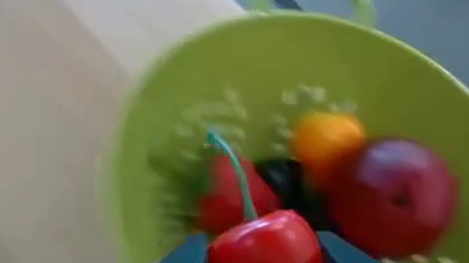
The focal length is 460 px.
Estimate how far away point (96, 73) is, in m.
0.24
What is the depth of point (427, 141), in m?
0.19
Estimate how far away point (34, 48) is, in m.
0.24
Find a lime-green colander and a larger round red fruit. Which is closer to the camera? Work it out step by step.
Lime-green colander: pixel (278, 63), depth ~ 19.2 cm
Larger round red fruit: pixel (393, 189), depth ~ 15.6 cm
Compare the depths: 15.6 < 19.2
Closer: larger round red fruit
